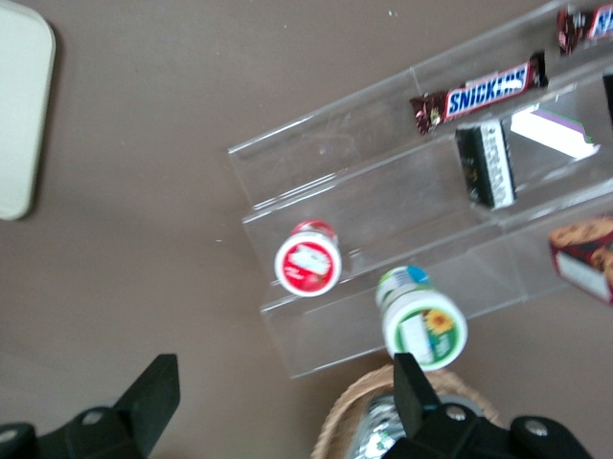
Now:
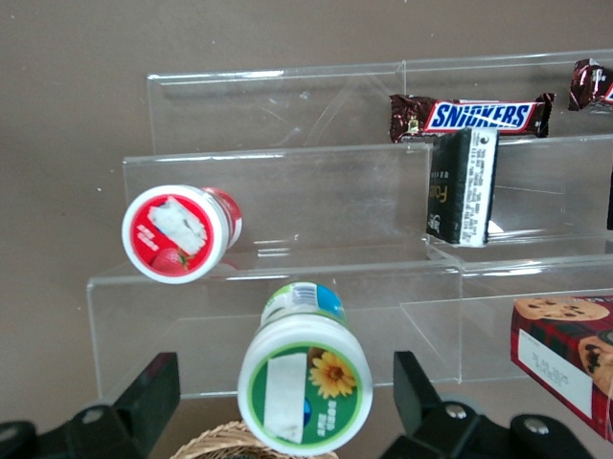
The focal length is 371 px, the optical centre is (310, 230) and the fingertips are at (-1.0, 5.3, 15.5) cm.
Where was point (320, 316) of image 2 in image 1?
[419, 291]
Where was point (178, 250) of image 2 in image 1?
[314, 274]
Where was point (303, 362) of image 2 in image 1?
[419, 319]
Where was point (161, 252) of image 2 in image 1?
[305, 279]
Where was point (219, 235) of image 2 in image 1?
[337, 257]
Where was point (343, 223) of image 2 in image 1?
[406, 213]
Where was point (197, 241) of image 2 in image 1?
[324, 265]
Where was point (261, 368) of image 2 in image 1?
[397, 330]
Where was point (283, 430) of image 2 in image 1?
[420, 358]
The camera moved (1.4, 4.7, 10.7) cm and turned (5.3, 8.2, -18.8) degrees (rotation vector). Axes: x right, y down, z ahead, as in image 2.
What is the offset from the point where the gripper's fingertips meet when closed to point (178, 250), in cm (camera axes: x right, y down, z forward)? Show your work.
Same point in image 1: (314, 274)
Lens distortion: small
Corrected for the turn = (314, 274) rotated by (-5.3, -8.2, 18.8) degrees = (241, 300)
Disparity in x = 241 - 178 = 63 px
Pixels from centre = 241 - 310 = -69 px
Depth = (focal length * move right - pixels from centre * move ahead) / disparity = (371 * 1.4 - (-69) * 10.7) / 63 = (519.4 - (-738.3)) / 63 = 1257.7 / 63 = 20.0 cm
Right of the camera = (x - centre x) * depth / focal length = (178 - 310) * 20.0 / 371 = -7.1 cm
Down from the camera = (y - centre y) * depth / focal length = (250 - 230) * 20.0 / 371 = 1.1 cm
From the fingertips = (right, down, depth) - fingertips = (-7.1, 1.1, 20.0) - (-1.0, 5.3, 15.5) = (-6.1, -4.2, 4.5) cm
Between the fingers? no
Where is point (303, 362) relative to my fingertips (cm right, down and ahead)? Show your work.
Same point in image 1: (419, 319)
Lens distortion: small
Corrected for the turn = (419, 319) rotated by (-5.3, -8.2, 18.8) degrees = (327, 375)
Disparity in x = 327 - 303 = 24 px
Pixels from centre = 327 - 310 = 17 px
Depth = (focal length * move right - pixels from centre * move ahead) / disparity = (371 * 1.4 - 17 * 10.7) / 24 = (519.4 - 181.9) / 24 = 337.5 / 24 = 14.1 cm
Right of the camera = (x - centre x) * depth / focal length = (303 - 310) * 14.1 / 371 = -0.3 cm
Down from the camera = (y - centre y) * depth / focal length = (362 - 230) * 14.1 / 371 = 5.0 cm
From the fingertips = (right, down, depth) - fingertips = (-0.3, 5.0, 14.1) - (-1.0, 5.3, 15.5) = (0.7, -0.3, -1.4) cm
Between the fingers? yes
